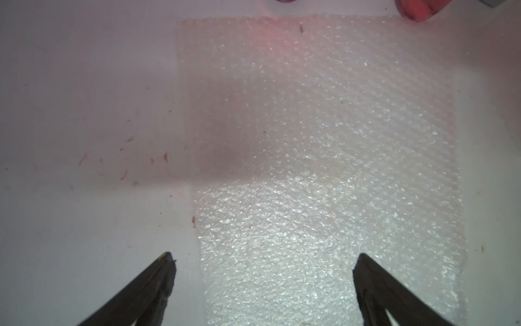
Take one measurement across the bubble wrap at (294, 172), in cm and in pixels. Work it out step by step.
True size ≈ 29.8 cm
Opposite edges: (194, 179), (456, 163)
Size in the image = √((456 - 194)² + (179 - 163)²) = 262 px
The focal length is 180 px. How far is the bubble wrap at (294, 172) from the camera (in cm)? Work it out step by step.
Depth = focal length × true size / size in the image = 180 × 29.8 / 262 = 20.5 cm
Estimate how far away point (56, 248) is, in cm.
16.1
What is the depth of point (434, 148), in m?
0.211
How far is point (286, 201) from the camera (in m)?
0.189
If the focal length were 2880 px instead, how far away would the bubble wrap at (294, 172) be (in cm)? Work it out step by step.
Depth = focal length × true size / size in the image = 2880 × 29.8 / 262 = 327.6 cm
